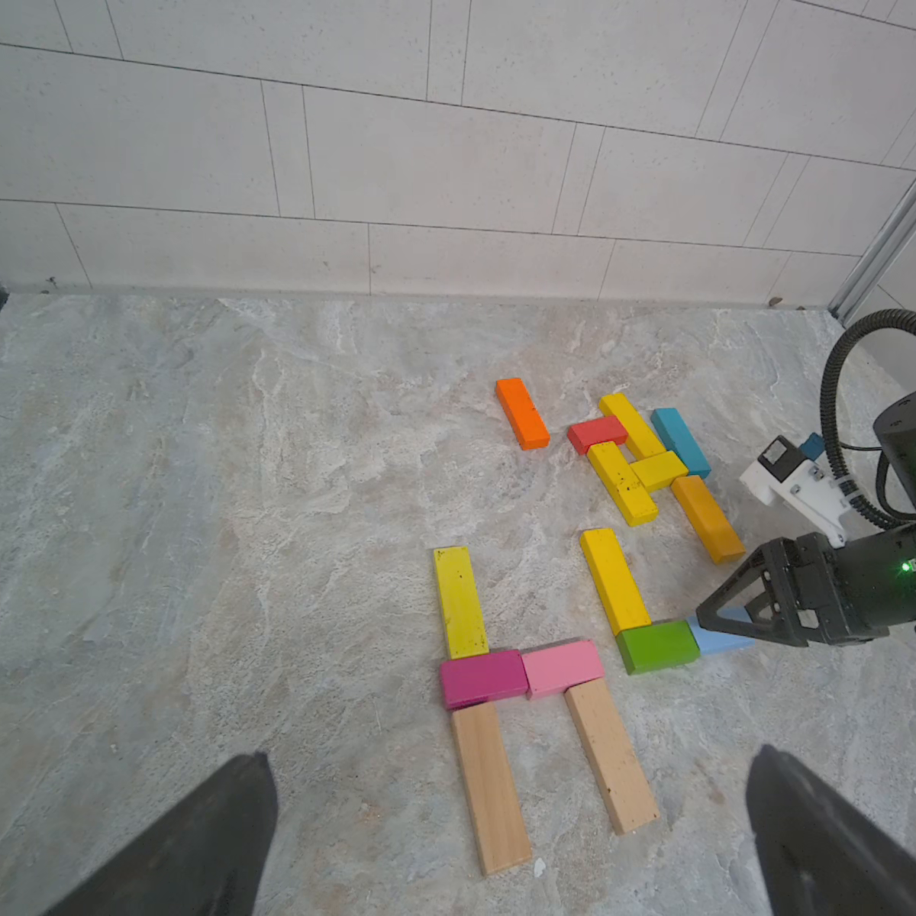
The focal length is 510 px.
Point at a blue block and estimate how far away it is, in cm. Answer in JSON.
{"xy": [669, 424], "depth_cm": 56.1}
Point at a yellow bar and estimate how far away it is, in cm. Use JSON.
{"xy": [451, 558], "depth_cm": 41.0}
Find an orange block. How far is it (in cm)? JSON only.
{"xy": [527, 424], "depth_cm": 51.9}
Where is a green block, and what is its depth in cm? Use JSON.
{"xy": [654, 646], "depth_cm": 39.7}
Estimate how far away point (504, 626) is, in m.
0.40
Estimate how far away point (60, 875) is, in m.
0.27
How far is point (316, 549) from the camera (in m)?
0.40
